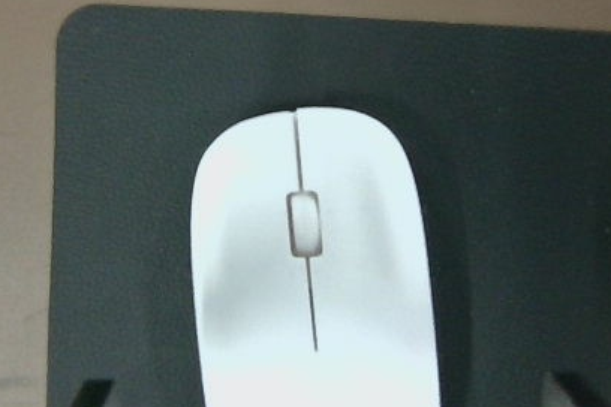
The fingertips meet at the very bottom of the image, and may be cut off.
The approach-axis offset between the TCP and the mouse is 1.8 centimetres.
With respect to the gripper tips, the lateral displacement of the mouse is 0.3 centimetres left.
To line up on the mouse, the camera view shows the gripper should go up.
